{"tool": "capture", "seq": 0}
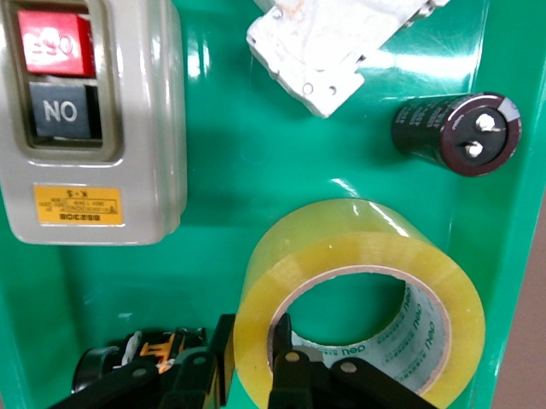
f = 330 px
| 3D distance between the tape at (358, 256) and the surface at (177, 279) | 0.11 metres |
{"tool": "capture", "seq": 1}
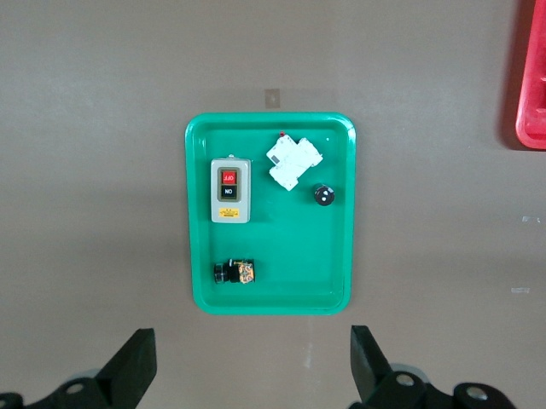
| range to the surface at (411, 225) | 0.56 metres |
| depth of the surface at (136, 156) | 0.54 metres |
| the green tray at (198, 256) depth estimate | 0.54 metres |
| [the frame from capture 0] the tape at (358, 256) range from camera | 0.13 metres |
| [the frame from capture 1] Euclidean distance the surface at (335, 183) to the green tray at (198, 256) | 0.25 metres |
